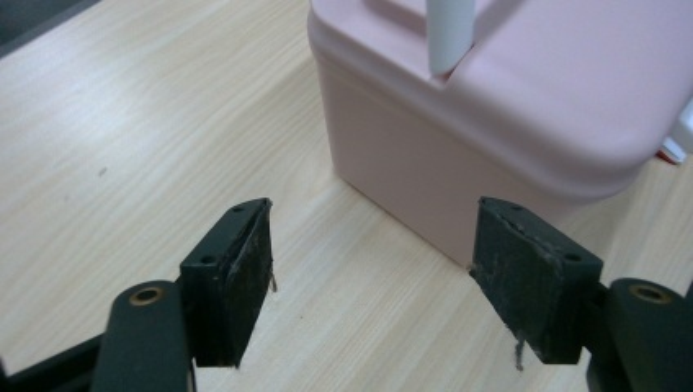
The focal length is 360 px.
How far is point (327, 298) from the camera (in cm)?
23.8
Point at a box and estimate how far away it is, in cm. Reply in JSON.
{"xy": [491, 123], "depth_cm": 14.6}
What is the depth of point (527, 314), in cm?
7.8
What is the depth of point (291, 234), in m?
0.259
